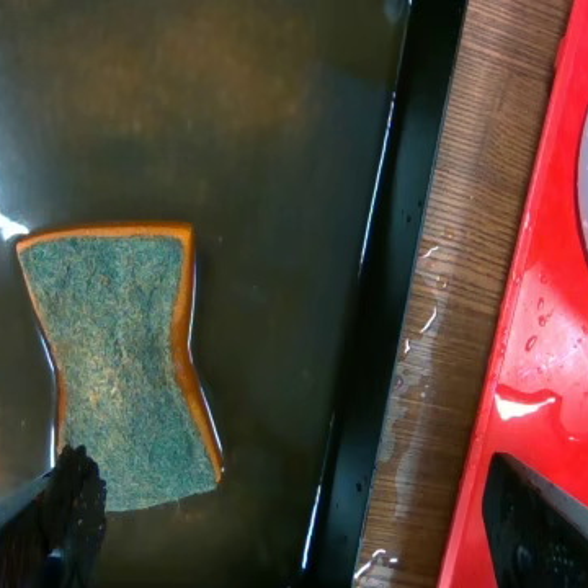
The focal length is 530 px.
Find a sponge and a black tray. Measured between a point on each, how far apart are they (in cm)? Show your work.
Sponge: pixel (108, 275), depth ≈ 16.7 cm
Black tray: pixel (0, 116), depth ≈ 17.7 cm
Difference across the image ≈ 6.7 cm
Depth difference = 17.7 - 16.7 = 1.0 cm
Total distance = √(difference across the image² + depth difference²) = √(6.7² + 1.0²) = 6.8 cm
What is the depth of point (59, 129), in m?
0.182
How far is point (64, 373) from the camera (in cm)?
17.0
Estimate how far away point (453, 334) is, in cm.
22.8
